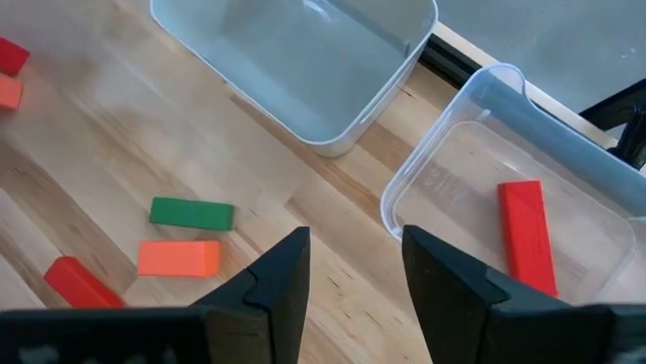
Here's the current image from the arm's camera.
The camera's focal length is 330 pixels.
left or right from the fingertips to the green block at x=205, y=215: left
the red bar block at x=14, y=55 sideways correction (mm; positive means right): -347
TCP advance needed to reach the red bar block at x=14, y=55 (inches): 10.9
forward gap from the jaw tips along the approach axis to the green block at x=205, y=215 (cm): 17.1
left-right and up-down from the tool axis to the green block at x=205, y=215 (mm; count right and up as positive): -122, -76
